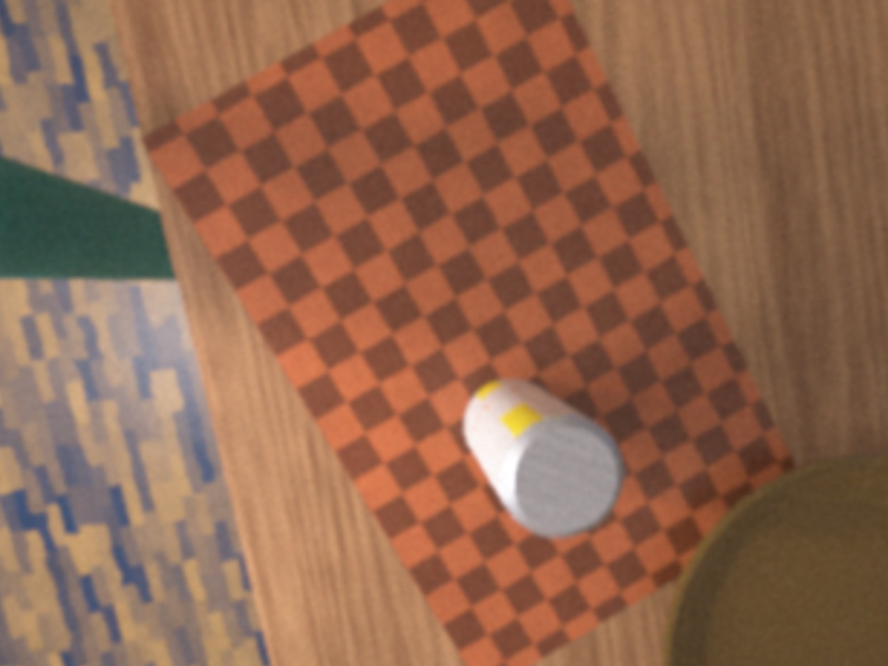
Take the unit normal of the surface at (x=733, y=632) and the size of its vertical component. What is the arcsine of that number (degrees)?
90

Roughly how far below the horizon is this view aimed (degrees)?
84

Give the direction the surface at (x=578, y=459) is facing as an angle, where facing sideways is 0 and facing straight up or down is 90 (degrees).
90

